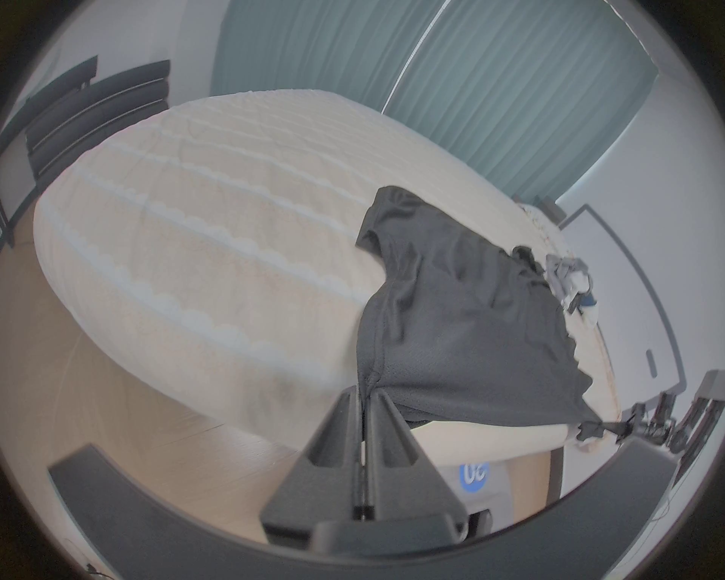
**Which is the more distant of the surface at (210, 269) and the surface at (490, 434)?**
the surface at (490, 434)

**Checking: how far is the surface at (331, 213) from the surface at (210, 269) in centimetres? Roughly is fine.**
15 centimeters

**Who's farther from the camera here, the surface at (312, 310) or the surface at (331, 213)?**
the surface at (331, 213)

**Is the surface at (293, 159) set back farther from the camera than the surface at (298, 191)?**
yes

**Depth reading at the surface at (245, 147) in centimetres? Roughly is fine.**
23 centimeters

